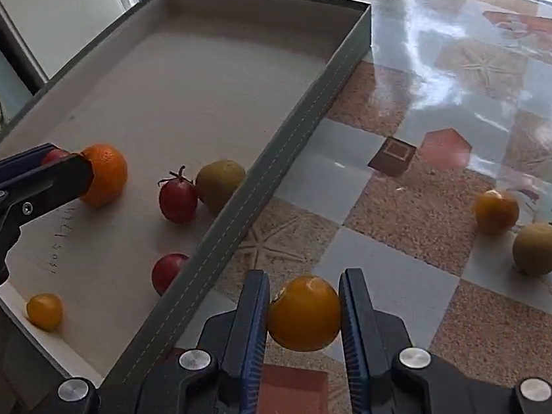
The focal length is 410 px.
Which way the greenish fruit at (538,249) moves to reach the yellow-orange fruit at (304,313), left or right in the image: left.
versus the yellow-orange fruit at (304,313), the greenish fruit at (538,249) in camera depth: farther
